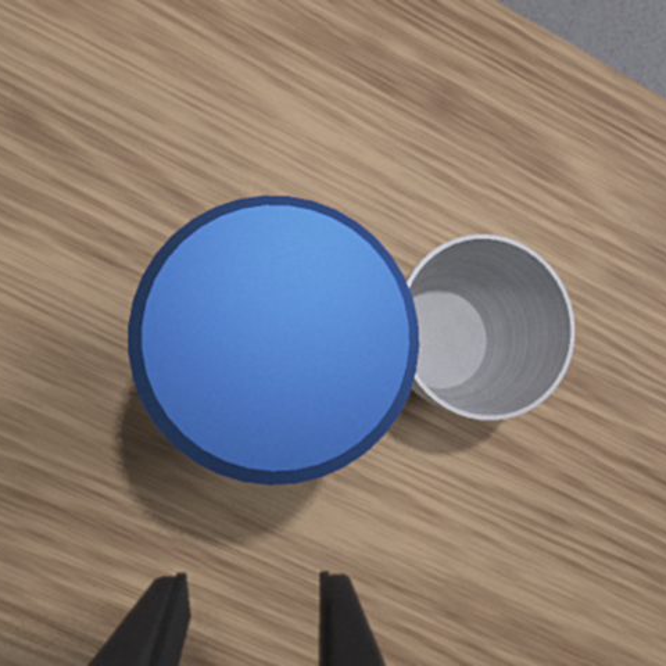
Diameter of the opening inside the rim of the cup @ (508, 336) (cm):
6.3
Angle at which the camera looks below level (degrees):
79
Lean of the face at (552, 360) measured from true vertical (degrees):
4
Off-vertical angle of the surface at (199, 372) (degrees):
90
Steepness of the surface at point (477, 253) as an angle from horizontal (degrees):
83
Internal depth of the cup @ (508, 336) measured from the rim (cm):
5.3
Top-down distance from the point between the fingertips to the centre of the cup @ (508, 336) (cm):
10.0
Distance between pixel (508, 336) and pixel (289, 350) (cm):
13.8
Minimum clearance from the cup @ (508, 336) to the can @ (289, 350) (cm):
0.8
